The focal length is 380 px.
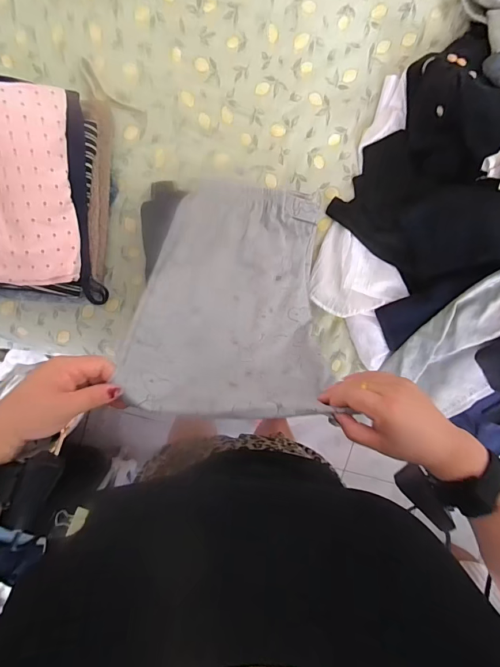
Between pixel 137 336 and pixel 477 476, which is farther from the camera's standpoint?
pixel 137 336

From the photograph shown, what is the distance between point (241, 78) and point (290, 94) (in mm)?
92

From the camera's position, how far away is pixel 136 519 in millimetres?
497

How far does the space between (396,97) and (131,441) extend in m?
1.197

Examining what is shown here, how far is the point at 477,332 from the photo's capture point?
623 millimetres

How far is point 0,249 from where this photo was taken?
0.556m

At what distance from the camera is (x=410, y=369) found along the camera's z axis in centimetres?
71.7

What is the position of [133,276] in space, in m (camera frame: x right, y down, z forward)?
(-0.219, -0.107, 0.714)

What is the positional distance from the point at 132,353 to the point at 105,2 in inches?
24.92

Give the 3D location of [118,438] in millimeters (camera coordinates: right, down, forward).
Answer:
(-449, 358, 1298)

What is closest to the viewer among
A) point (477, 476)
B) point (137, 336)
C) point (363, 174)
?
point (477, 476)

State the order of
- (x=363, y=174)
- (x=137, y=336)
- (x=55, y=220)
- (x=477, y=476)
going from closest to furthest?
1. (x=477, y=476)
2. (x=137, y=336)
3. (x=55, y=220)
4. (x=363, y=174)

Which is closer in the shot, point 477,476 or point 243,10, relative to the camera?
point 477,476

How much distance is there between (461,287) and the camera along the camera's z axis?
61.6 centimetres

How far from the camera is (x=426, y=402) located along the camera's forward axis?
1.290ft

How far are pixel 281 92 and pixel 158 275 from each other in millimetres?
398

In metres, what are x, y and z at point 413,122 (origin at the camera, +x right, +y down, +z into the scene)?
(0.282, -0.363, 0.656)

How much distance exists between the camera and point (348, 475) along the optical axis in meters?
1.299

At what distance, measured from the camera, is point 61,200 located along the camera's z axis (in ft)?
1.821

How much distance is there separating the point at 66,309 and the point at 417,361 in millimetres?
650

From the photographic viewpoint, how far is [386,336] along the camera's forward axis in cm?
71.0

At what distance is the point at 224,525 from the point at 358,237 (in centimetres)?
52.7

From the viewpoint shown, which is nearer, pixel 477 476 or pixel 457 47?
pixel 477 476
